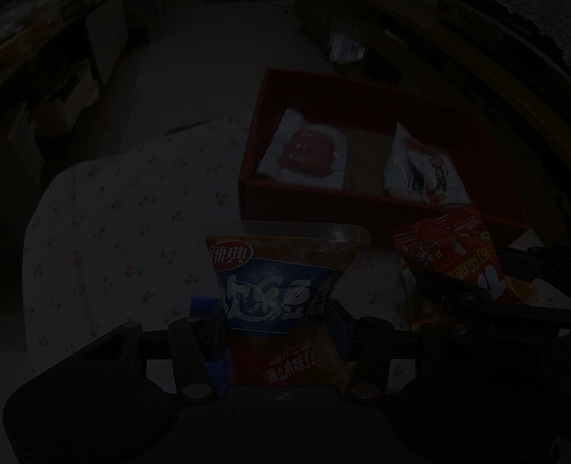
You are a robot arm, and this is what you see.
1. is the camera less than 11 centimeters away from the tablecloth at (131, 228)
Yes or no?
no
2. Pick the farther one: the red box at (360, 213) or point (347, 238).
red box at (360, 213)
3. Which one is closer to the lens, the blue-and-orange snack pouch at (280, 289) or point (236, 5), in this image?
blue-and-orange snack pouch at (280, 289)
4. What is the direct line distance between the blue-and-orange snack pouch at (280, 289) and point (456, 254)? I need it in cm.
11.0
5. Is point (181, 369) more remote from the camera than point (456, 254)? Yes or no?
no
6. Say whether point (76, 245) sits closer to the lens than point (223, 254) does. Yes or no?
no
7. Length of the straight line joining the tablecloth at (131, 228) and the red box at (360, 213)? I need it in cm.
20.3
